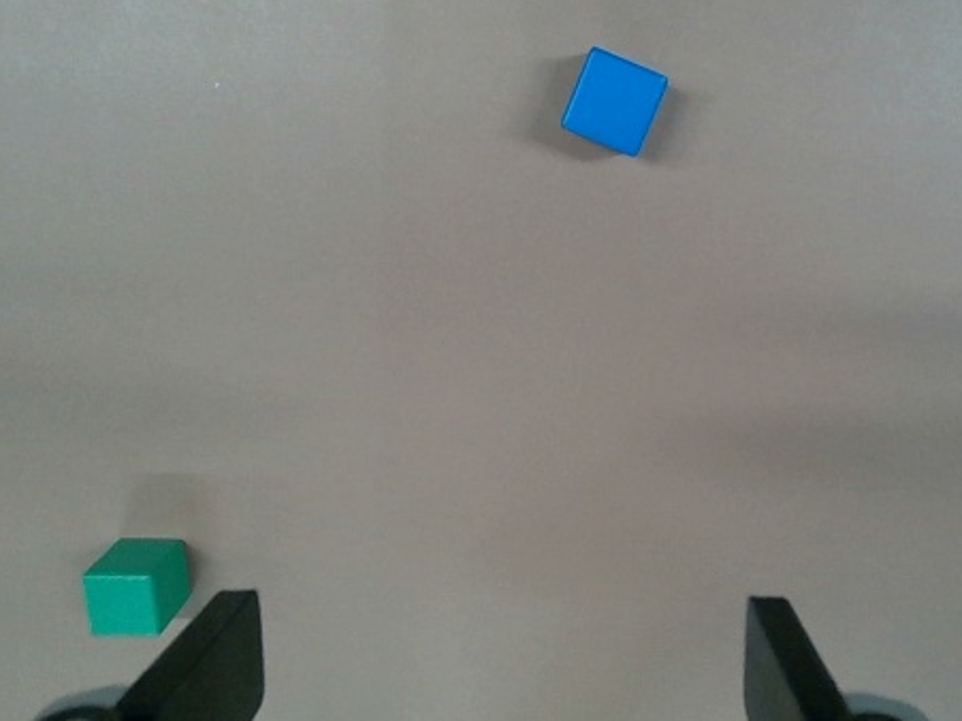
The bright blue cube seen at (615,101) appears at a camera distance of 48.6 cm.
Relative to the camera, the green cube seen at (137,585) sits at a depth of 56.5 cm.
Width-wise, the bright blue cube seen at (615,101) comes in at 4.9 cm.
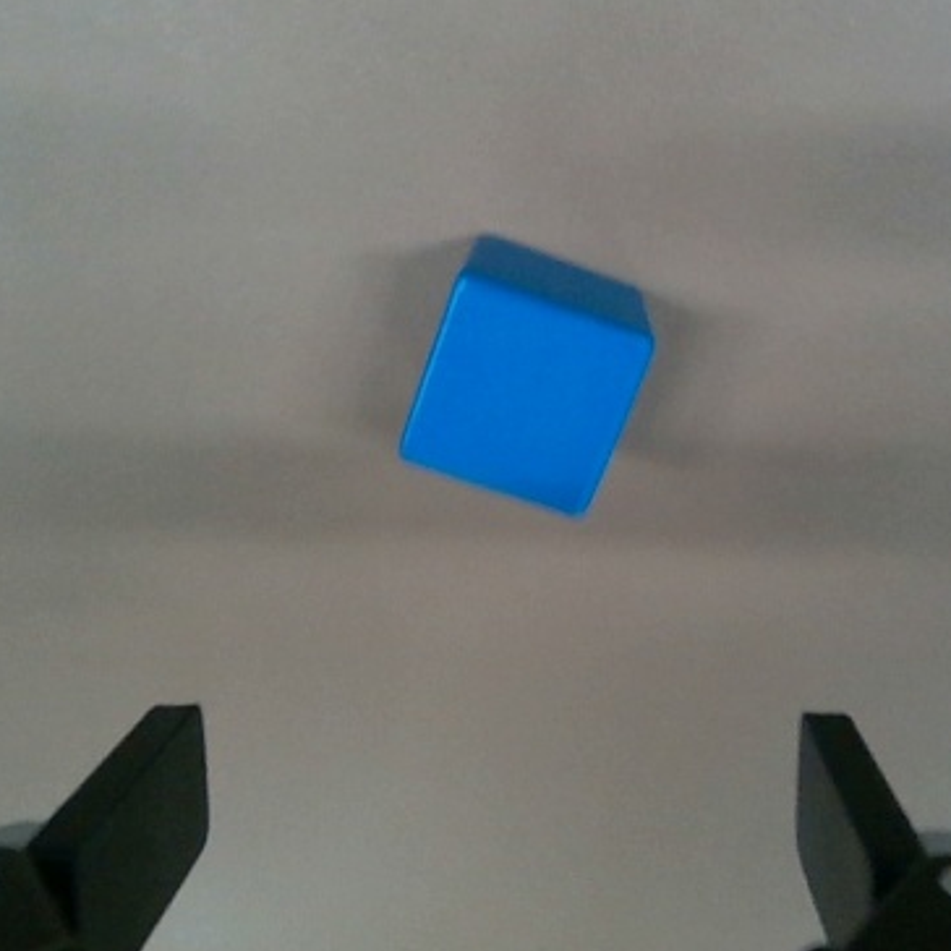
The blue block seen at (539,354) appears at a camera distance of 24.0 cm.
Width-wise, the blue block seen at (539,354) comes in at 4.9 cm.
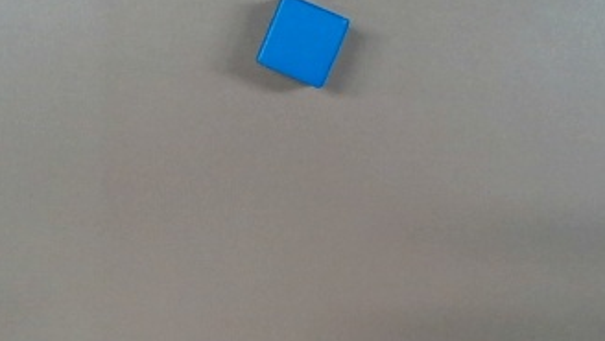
The blue block seen at (305,32) appears at a camera distance of 48.3 cm.
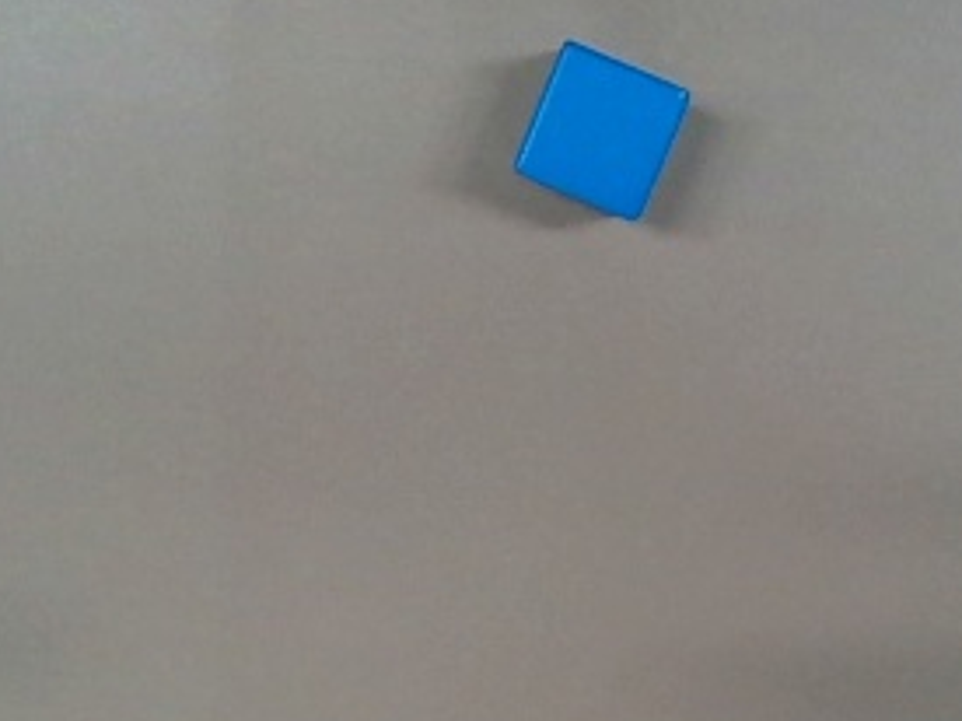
The blue block seen at (606,120) appears at a camera distance of 48.5 cm.
